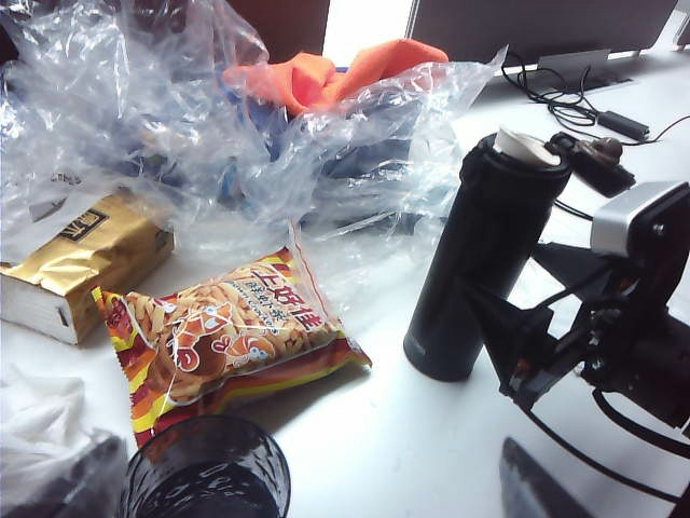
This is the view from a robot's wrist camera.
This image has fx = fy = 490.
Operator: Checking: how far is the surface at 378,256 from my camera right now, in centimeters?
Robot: around 53.3 centimeters
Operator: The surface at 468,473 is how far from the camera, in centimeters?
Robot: around 35.6 centimeters
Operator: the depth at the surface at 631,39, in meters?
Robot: around 1.346 meters
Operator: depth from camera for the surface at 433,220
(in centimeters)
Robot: around 49.3 centimeters
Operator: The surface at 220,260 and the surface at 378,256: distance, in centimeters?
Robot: around 16.7 centimeters
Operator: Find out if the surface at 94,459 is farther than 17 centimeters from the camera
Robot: yep
